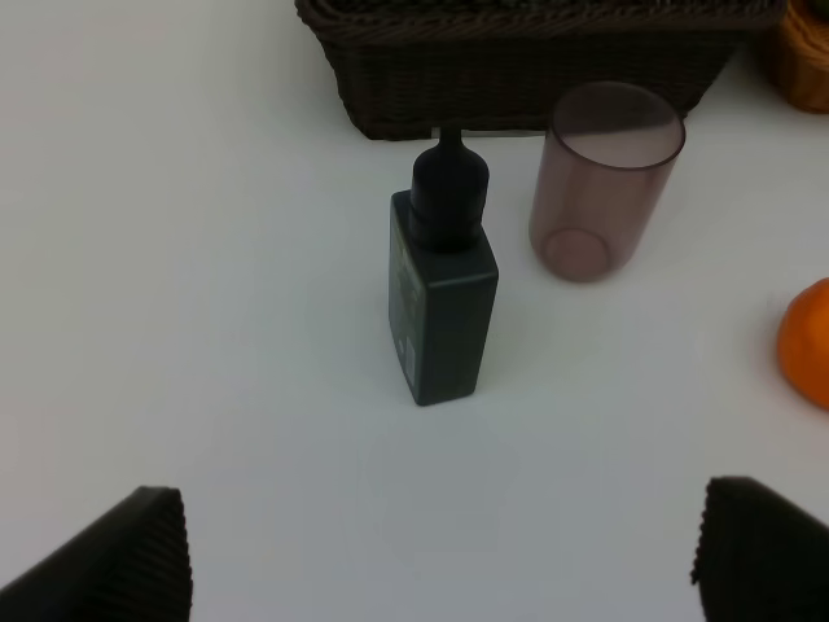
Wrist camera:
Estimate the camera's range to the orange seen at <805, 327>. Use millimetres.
~404 mm.

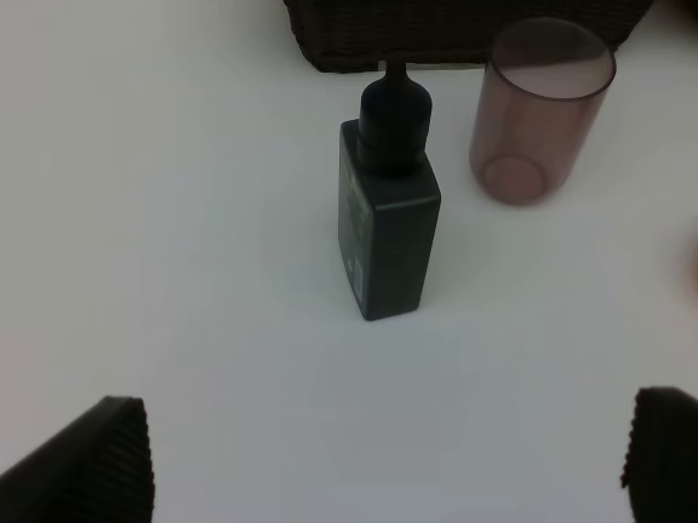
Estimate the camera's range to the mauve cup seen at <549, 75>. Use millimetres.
~414 mm.

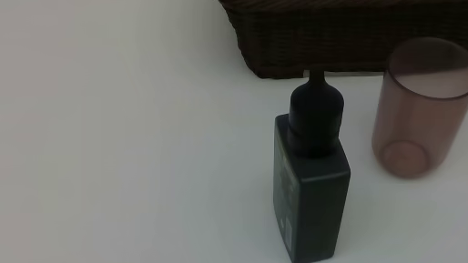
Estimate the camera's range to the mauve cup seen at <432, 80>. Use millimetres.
~413 mm.

